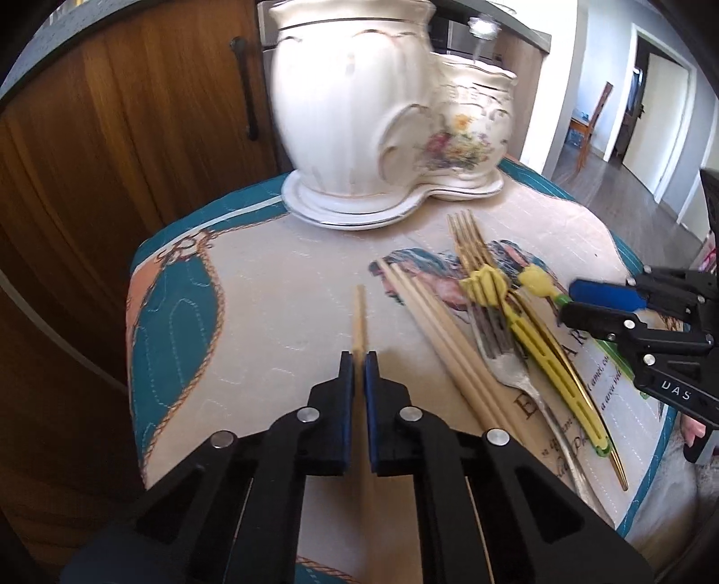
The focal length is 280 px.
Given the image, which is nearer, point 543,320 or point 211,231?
point 543,320

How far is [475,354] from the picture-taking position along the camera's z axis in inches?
5.10

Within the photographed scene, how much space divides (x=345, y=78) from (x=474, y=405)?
0.524 ft

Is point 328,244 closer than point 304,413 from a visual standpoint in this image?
No

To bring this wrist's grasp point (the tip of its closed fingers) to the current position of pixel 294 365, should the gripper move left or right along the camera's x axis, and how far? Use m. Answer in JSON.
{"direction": "left", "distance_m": 0.030}

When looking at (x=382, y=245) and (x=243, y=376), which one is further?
(x=382, y=245)

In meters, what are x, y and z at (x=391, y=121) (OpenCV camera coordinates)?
(0.017, -0.083, 0.113)

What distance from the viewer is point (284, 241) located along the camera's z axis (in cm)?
17.8

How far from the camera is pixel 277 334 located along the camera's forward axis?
0.453ft

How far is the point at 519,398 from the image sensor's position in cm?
11.4

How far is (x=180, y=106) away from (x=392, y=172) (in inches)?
11.38

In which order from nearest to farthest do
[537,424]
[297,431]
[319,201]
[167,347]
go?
[297,431], [537,424], [167,347], [319,201]

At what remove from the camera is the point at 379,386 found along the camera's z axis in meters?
0.095

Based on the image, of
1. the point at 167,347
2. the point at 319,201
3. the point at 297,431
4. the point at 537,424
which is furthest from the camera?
the point at 319,201

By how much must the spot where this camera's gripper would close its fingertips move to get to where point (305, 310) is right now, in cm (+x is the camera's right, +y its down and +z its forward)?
(-2.7, -2.6, 1.7)

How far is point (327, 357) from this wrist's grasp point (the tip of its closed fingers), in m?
0.014

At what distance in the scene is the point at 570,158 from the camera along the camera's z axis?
5.680 ft

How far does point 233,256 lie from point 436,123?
15.0 cm

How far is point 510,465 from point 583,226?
0.867 ft

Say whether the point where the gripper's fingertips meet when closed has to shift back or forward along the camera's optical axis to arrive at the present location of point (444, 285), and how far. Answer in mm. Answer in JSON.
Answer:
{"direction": "forward", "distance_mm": 27}

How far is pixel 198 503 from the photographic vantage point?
41 millimetres

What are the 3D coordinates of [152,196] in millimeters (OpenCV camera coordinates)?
(-266, -129, 272)

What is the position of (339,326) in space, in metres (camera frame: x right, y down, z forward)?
(-0.008, 0.017, 0.142)

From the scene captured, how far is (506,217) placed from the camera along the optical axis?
0.200 meters

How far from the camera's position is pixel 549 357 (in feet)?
0.387

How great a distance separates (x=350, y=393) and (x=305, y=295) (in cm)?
7.5

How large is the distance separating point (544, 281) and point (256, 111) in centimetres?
37.4
